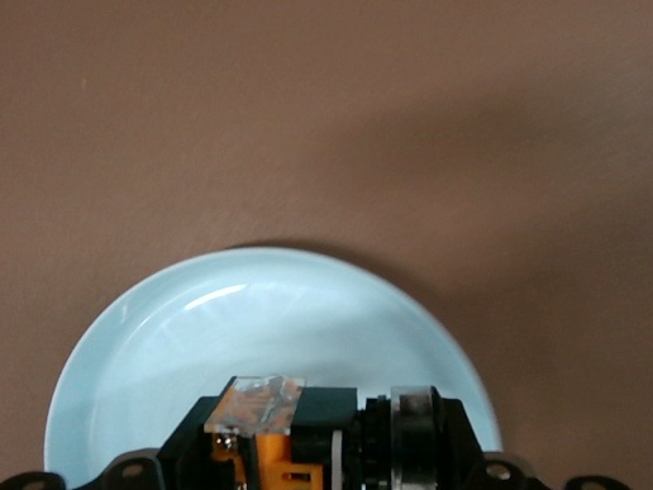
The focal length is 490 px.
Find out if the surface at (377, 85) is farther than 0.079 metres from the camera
Yes
